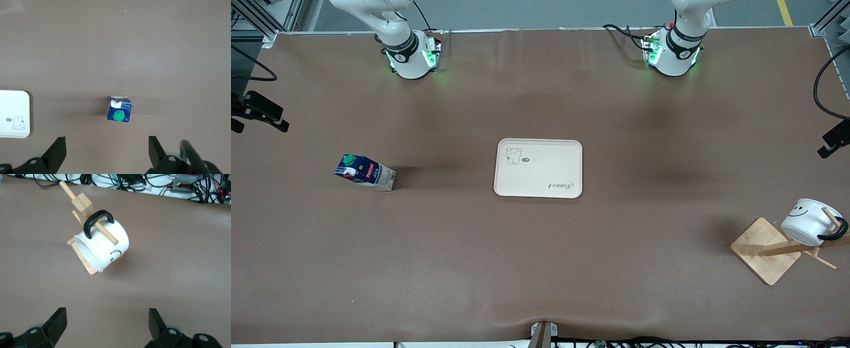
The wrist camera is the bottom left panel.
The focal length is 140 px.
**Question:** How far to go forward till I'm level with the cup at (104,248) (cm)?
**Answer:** Around 11.3 centimetres

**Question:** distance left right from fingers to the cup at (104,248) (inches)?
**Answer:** Left by 0.5 inches

